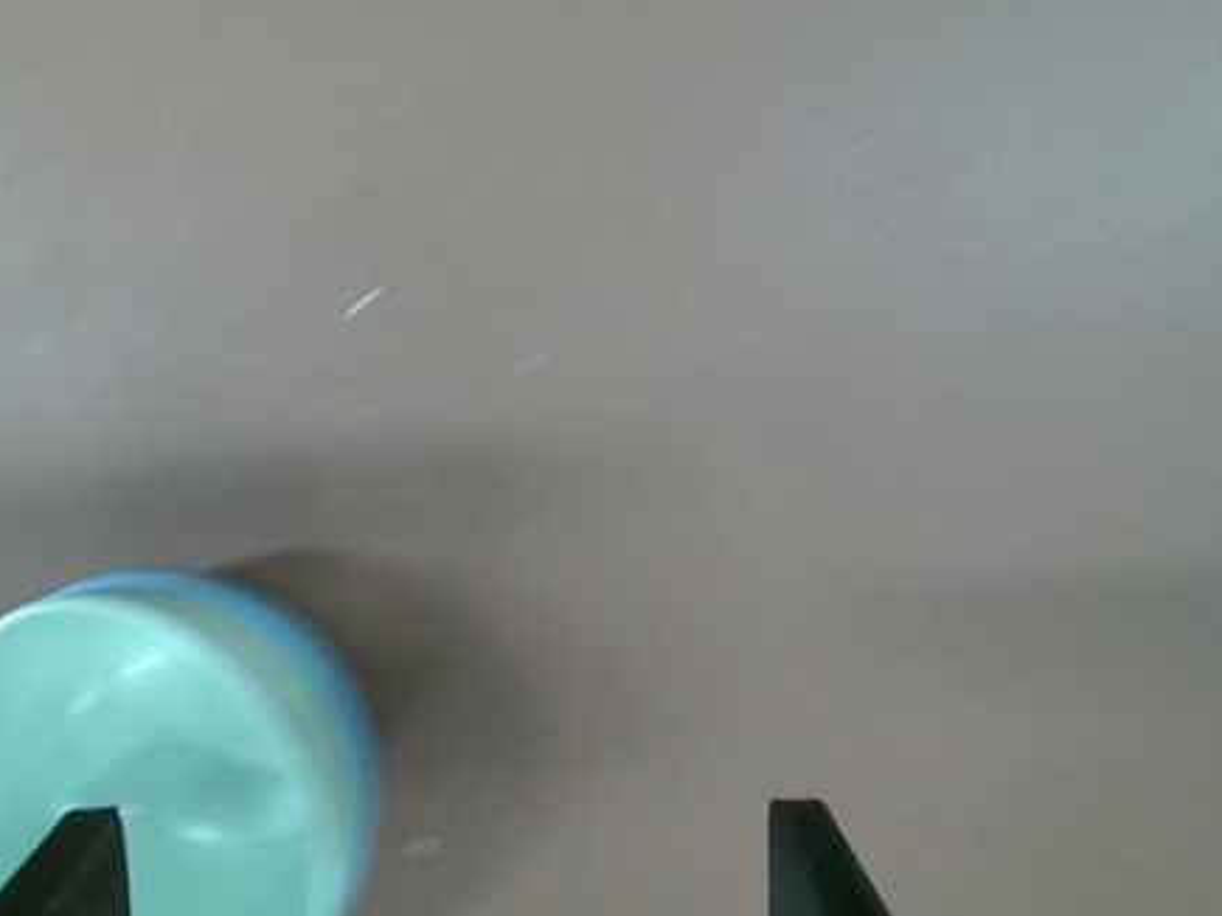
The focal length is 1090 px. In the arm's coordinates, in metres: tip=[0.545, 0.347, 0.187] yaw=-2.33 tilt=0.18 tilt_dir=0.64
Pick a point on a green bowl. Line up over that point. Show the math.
Green bowl: pixel (141, 807)
Where the gripper would land: (587, 561)
Offset right in the image ≈ -0.134 m
Offset up in the image ≈ -0.071 m
Image right, in the arm's axes = (cos(yaw), sin(yaw)) = (cos(-2.33), sin(-2.33)) = (-0.688, -0.725)
Image up, in the arm's axes = (-sin(yaw), cos(yaw)) = (0.725, -0.688)
Move = offset right × image right + offset up × image up = -0.134 × (-0.688, -0.725) + (-0.071) × (0.725, -0.688) = (0.041, 0.146) m
New position = tip + move = (0.545, 0.347) + (0.041, 0.146) = (0.586, 0.493) m
Length of the move = √(0.041² + 0.146²) = 0.152 m
Lined up before the move (within 0.02 m)? 0.152 ≥ 0.02, so no
